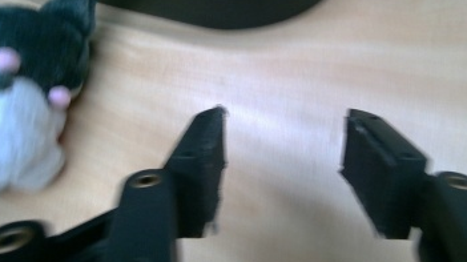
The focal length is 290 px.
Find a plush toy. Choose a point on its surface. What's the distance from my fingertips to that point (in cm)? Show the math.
Where the fingertips would meet: at (284, 137), depth: about 11.2 cm
Plush toy: at (33, 41), depth: about 14.4 cm
Forward = object depth - fingertip depth = 14.4 - 11.2 = 3.2 cm
Right of the fingertips: about -12.3 cm
Down from the fingertips: about -4.6 cm
Distance = sqrt(forward^2 + right^2 + down^2) = sqrt(3.2^2 + (-12.3)^2 + (-4.6)^2) = 13.5 cm
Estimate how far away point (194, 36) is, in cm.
18.8
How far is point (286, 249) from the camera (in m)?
0.125
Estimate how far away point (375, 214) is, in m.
0.082
